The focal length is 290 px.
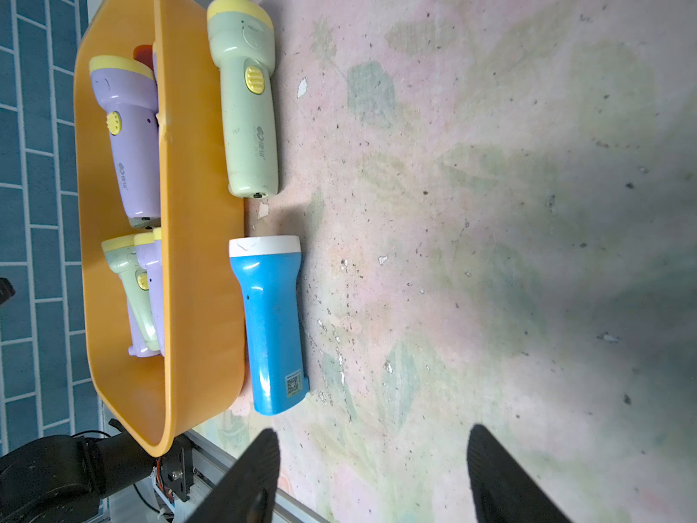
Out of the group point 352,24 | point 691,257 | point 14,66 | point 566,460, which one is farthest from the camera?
point 14,66

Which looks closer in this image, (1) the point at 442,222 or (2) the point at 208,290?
(1) the point at 442,222

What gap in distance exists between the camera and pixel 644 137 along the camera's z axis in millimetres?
107

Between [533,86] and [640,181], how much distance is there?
58mm

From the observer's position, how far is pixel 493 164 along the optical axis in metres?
0.142

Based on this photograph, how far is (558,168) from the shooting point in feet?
0.410

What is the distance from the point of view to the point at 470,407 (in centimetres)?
15.0

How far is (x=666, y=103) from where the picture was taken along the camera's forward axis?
4.07 inches

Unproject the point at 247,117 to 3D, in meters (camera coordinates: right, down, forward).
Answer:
(-0.072, -0.095, 0.217)

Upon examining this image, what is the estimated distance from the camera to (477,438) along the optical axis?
8.4 centimetres

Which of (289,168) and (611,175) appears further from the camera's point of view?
(289,168)

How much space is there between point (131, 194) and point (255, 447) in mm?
263

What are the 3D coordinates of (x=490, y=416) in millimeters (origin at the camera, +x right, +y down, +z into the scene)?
(72, 73, 143)

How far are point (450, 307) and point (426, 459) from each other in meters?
0.085

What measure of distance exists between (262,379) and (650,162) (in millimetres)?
229

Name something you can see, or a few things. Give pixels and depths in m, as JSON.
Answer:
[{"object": "pale green flashlight", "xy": [249, 118], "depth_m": 0.218}, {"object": "blue flashlight", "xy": [270, 326], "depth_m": 0.201}]

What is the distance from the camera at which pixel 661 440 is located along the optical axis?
104mm

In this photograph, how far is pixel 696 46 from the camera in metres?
0.099
